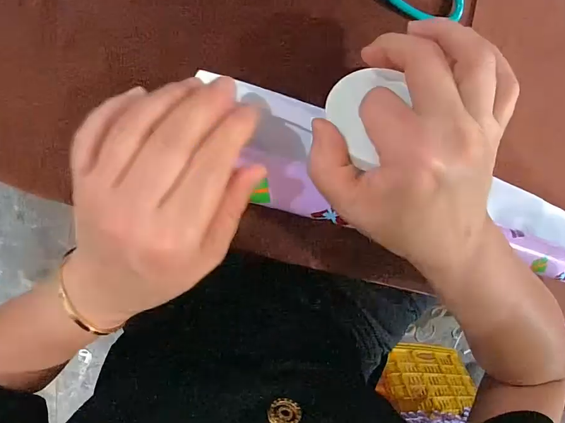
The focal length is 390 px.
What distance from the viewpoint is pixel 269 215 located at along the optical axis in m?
0.289

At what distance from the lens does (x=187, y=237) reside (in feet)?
0.538

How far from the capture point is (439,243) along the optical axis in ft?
0.619

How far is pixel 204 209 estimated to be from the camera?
166 mm

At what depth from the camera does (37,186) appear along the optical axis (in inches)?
8.44

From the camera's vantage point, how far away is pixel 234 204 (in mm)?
180

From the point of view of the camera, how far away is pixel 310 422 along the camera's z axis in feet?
1.618
